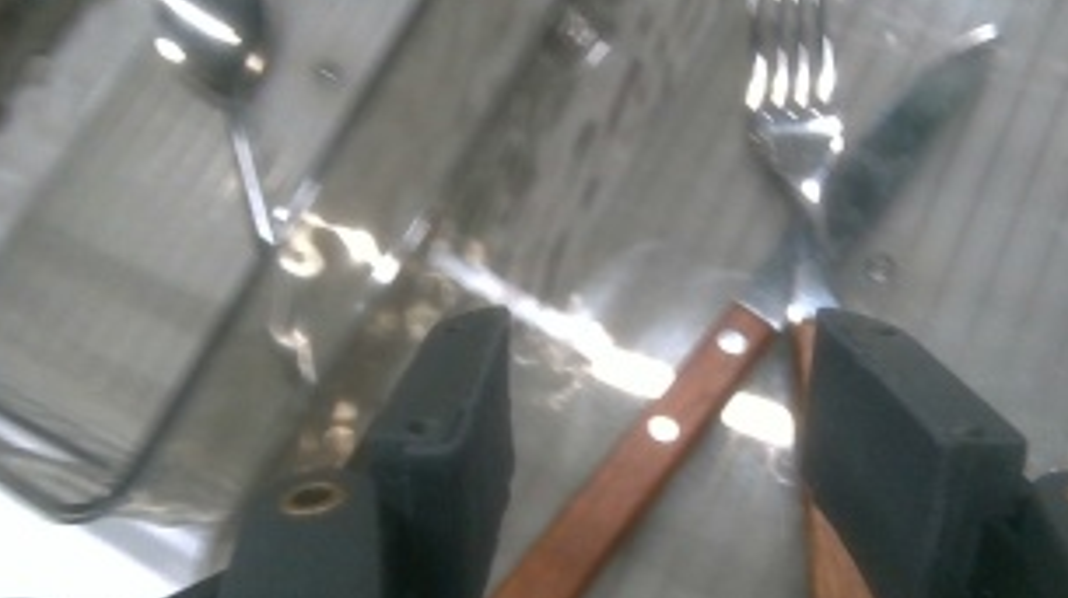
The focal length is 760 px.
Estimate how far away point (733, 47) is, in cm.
22.8
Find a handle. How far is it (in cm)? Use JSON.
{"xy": [551, 575], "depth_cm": 17.2}
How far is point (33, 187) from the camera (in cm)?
24.7
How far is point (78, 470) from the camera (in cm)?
15.8
